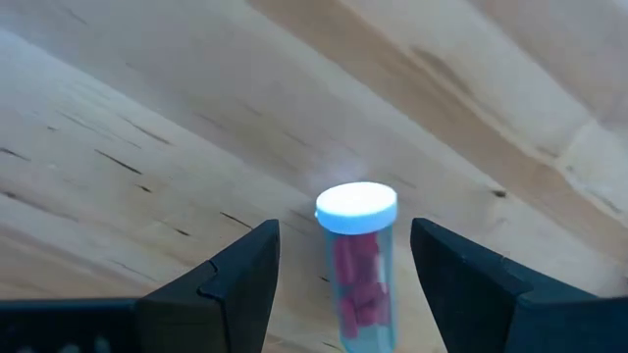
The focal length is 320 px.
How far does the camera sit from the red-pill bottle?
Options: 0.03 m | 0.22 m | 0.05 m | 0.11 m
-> 0.11 m
